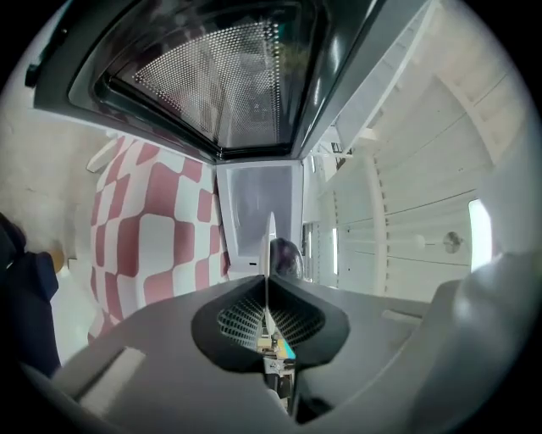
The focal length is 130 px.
**Roughly how far is the spot at (182, 152) from the spot at (155, 164) in the actual scene? Use a full sentence.**
As the crow flies, the spot at (182, 152) to the spot at (155, 164) is 5.5 centimetres.

**The spot at (362, 163) is how far from the camera? Use a full sentence.**
As far as I can tell, the spot at (362, 163) is 222.4 centimetres from the camera.

**Depth comparison between the spot at (356, 186) and the spot at (312, 171): which is farther? Use a full sentence.**
Given the spot at (356, 186) and the spot at (312, 171), the farther one from the lens is the spot at (312, 171).

**I want to know how far the spot at (155, 164) is from the camera. Use a full sentence.**
The distance between the camera and the spot at (155, 164) comes out to 15.6 centimetres.

**Ranking the spot at (255, 214) and the spot at (182, 152) by distance from the camera, which comes out farther? Use a full sentence.**
For the spot at (255, 214) versus the spot at (182, 152), the deeper object is the spot at (255, 214).

**Range to the spot at (158, 221)? Use a full sentence.**
Seen from the camera, the spot at (158, 221) lies at a depth of 16.8 centimetres.

**what's the real distance the spot at (255, 214) to the spot at (356, 186)
Reply in plain English.**
Straight-line distance, the spot at (255, 214) to the spot at (356, 186): 329.7 centimetres.

